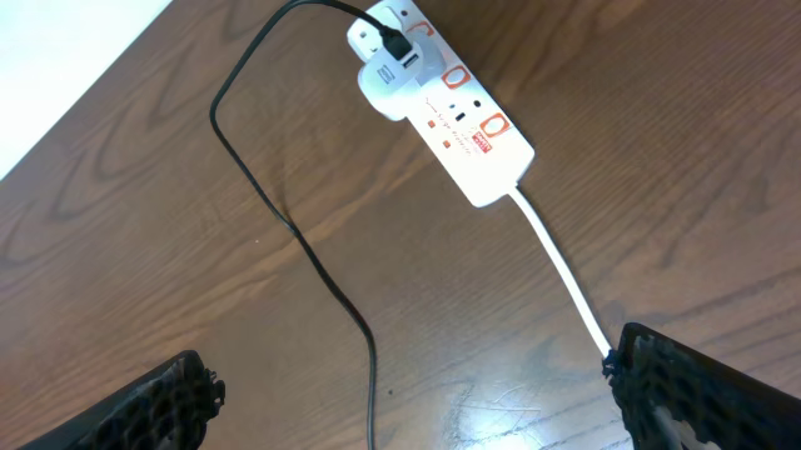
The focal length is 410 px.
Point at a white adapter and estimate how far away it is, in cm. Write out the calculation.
Location: (423, 88)
Opposite edges: (412, 123), (471, 73)
Apparent size = sqrt((471 - 412)**2 + (123 - 73)**2) = 77 px
Physical size ~ 6.5 cm
Distance = focal length * physical size / apparent size = 410 * 6.5 / 77 = 34.6 cm
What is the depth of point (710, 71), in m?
0.304
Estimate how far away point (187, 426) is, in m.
0.088
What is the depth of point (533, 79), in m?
0.346
